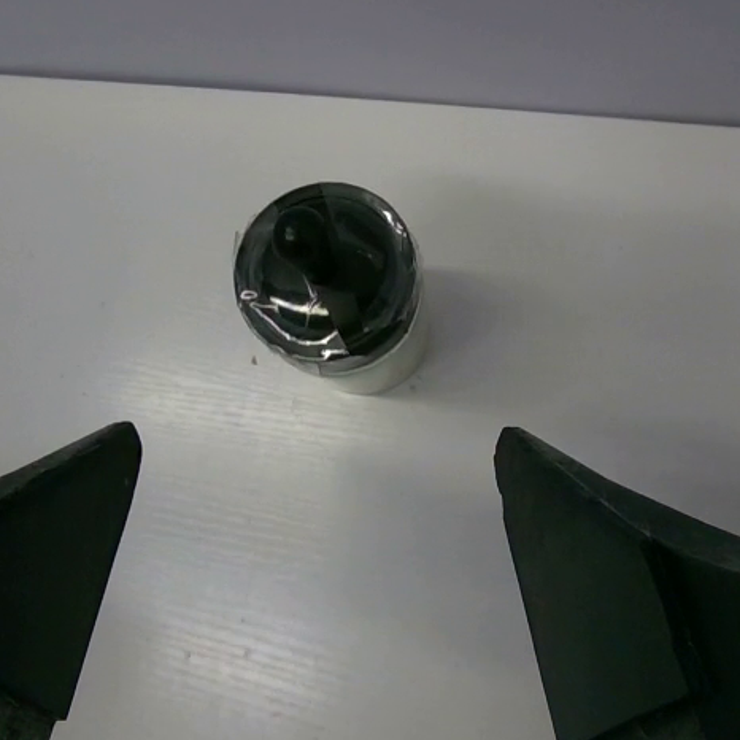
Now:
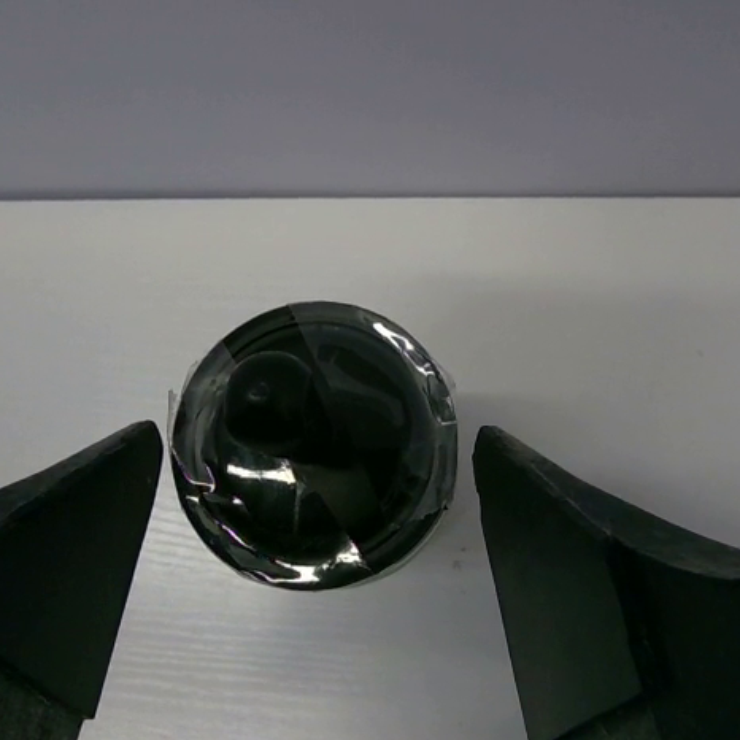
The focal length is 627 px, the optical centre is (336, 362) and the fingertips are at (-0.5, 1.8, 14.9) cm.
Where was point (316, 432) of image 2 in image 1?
[325, 266]
